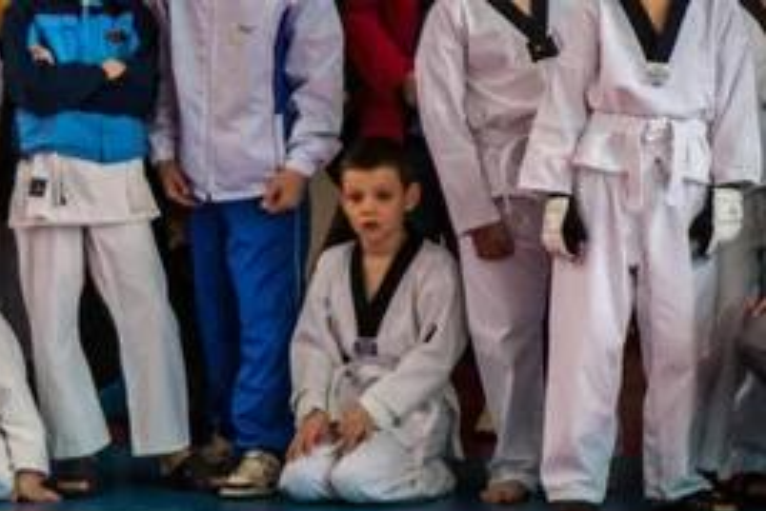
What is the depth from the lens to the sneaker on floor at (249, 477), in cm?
1818.1
